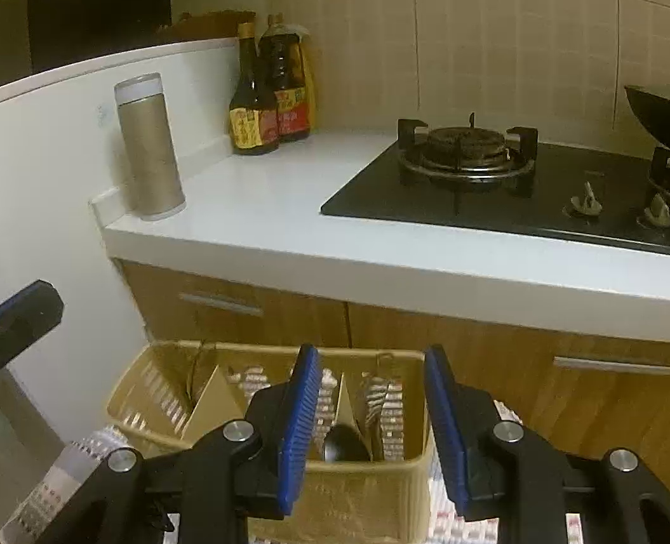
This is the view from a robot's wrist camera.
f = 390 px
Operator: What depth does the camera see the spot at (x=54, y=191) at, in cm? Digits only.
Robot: 44.4
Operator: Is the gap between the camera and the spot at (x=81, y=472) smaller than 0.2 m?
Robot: no
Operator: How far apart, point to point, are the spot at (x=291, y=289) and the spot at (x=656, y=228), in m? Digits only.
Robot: 0.437
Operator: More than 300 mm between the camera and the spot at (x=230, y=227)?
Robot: yes
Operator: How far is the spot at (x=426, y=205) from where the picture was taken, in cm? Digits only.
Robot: 45.3
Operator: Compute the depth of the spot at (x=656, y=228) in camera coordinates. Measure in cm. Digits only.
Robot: 34.5
